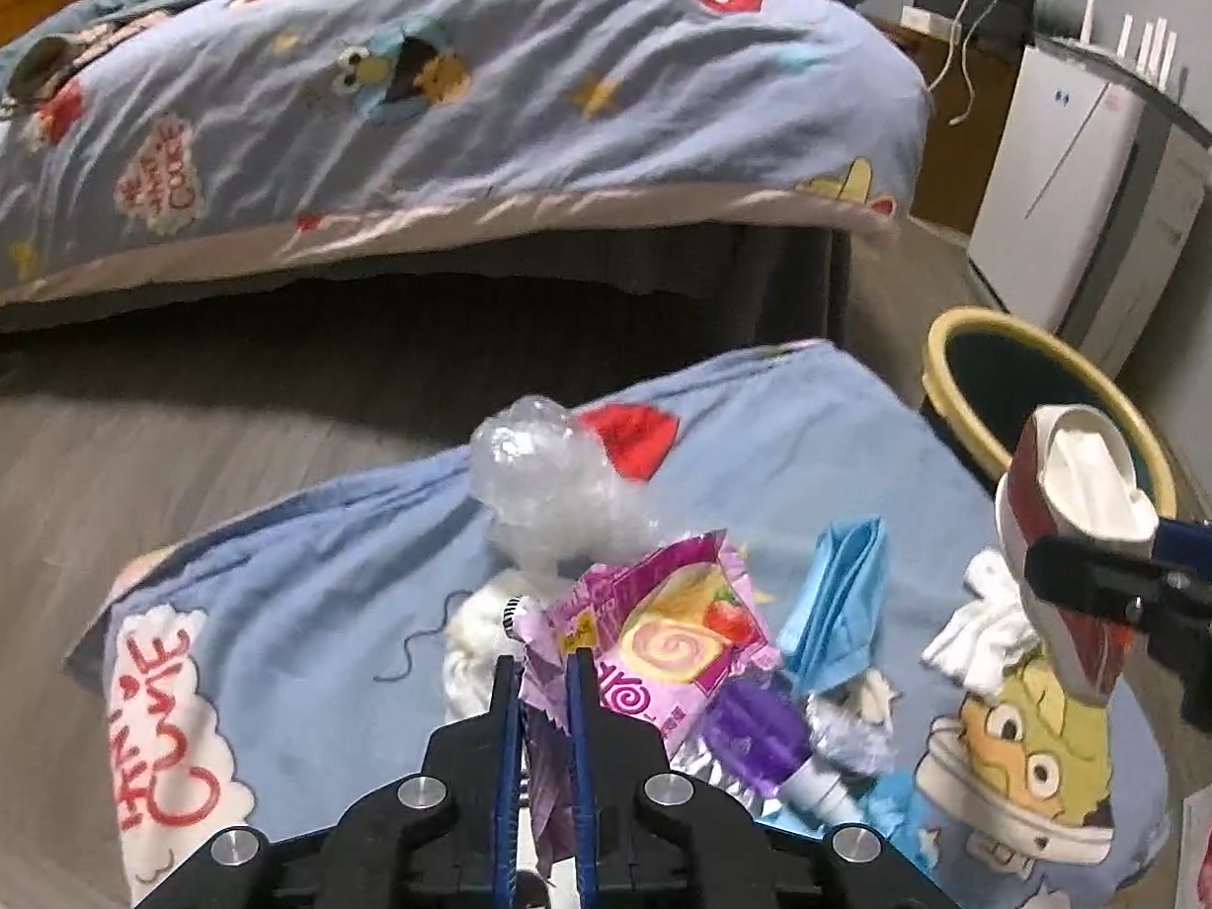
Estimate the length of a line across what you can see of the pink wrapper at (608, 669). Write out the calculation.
True size ≈ 4.3 cm
Edges: (551, 606), (678, 746)
Apparent size = √((678 − 551)² + (746 − 606)²) = 189 px
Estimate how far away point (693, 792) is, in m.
0.073
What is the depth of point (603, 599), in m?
0.145
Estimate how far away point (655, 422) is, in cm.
34.7
